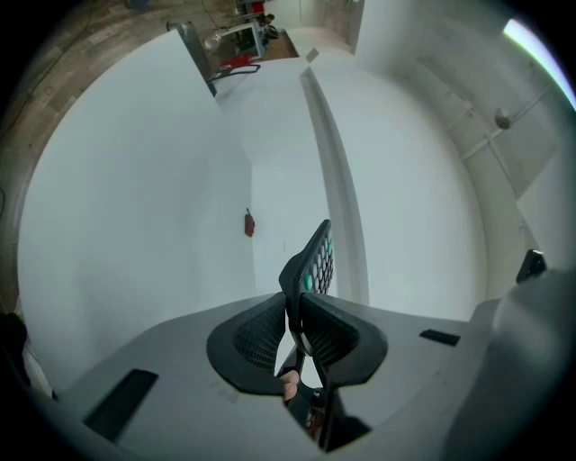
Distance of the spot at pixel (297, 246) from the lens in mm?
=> 793 millimetres.
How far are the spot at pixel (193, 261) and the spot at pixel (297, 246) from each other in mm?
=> 558 millimetres.
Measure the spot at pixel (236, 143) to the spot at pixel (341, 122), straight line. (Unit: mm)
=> 660 millimetres.
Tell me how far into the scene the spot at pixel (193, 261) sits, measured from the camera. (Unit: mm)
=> 338 millimetres.
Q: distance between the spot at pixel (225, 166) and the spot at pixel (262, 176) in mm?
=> 336 millimetres.
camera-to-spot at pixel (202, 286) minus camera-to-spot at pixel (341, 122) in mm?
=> -342 millimetres.
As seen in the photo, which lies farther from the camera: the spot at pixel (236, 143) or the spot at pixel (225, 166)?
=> The spot at pixel (236, 143).
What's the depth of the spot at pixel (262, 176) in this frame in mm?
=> 852 millimetres.
